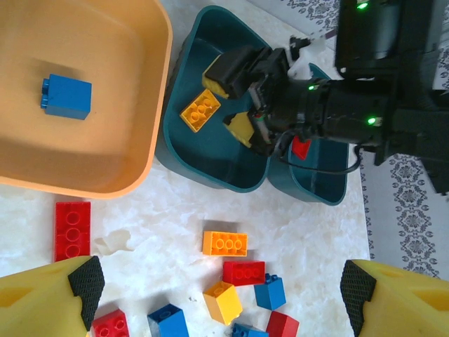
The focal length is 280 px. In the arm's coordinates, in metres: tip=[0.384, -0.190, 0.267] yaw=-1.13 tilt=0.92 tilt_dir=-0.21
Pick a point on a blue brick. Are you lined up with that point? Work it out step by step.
Blue brick: at (67, 96)
Going straight down, the gripper lands at: (75, 247)
Gap right in the picture: about -0.027 m
Gap up in the picture: about 0.146 m
Picture right, in the arm's axes = (cos(yaw), sin(yaw)) = (cos(-1.13), sin(-1.13)) = (0.427, -0.904)
Picture up, in the arm's axes = (-sin(yaw), cos(yaw)) = (0.904, 0.427)
Move = gap right * picture right + gap up * picture up = -0.027 * (0.427, -0.904) + 0.146 * (0.904, 0.427) = (0.120, 0.087) m
Target = tip + move = (0.384, -0.190) + (0.120, 0.087) = (0.504, -0.103) m
Length of the move = sqrt(0.120^2 + 0.087^2) = 0.148 m
Lined up (within 0.02 m)? 0.148 >= 0.02, so no
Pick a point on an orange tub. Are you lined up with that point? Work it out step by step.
Orange tub: at (133, 91)
Going straight down, the gripper lands at: (75, 247)
Gap right in the picture: about 0.047 m
Gap up in the picture: about 0.189 m
Picture right, in the arm's axes = (cos(yaw), sin(yaw)) = (cos(-1.13), sin(-1.13)) = (0.427, -0.904)
Picture up, in the arm's axes = (-sin(yaw), cos(yaw)) = (0.904, 0.427)
Move = gap right * picture right + gap up * picture up = 0.047 * (0.427, -0.904) + 0.189 * (0.904, 0.427) = (0.191, 0.038) m
Target = tip + move = (0.384, -0.190) + (0.191, 0.038) = (0.575, -0.152) m
Length of the move = sqrt(0.191^2 + 0.038^2) = 0.195 m
Lined up (within 0.02 m)? 0.195 >= 0.02, so no
